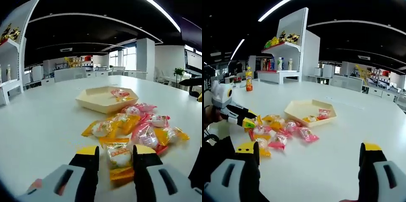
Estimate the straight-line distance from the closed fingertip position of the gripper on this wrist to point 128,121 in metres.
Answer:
0.062

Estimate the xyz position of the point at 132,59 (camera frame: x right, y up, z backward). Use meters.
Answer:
(1.801, 2.552, -4.676)

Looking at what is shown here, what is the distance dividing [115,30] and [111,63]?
113.71 inches

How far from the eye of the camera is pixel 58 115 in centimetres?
24.1

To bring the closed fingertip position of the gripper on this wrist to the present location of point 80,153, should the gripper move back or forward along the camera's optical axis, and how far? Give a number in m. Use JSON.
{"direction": "back", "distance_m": 0.041}

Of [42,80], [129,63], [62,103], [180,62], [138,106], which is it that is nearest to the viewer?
[138,106]

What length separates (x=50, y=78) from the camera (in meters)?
1.996

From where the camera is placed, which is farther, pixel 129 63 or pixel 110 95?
pixel 129 63

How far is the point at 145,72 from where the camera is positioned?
10.750 ft

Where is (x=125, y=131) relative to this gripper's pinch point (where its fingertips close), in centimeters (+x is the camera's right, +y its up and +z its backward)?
(2.8, -0.8, -3.7)

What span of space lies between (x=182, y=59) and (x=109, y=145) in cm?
492.5

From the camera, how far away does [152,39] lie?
123.28 inches

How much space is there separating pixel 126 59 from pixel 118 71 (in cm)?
292.4

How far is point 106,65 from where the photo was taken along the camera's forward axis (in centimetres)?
593.9

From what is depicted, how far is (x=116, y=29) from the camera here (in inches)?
115.65

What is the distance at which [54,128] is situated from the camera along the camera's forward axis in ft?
0.606

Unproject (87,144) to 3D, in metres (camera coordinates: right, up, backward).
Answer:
(-0.026, -0.075, -0.143)

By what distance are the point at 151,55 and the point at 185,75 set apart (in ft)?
6.082

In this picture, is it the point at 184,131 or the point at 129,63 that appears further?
the point at 129,63

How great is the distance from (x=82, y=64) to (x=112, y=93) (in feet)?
22.283

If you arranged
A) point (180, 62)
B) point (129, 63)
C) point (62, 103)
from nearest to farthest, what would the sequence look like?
point (62, 103)
point (180, 62)
point (129, 63)

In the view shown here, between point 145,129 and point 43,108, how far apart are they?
0.348 metres

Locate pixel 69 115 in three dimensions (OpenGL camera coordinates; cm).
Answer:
(-9.2, -4.0, -24.4)

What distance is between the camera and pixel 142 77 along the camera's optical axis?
3398 mm

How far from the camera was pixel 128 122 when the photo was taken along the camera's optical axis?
169 mm

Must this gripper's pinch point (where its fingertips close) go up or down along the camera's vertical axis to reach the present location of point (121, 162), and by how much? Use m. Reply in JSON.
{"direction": "down", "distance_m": 0.024}
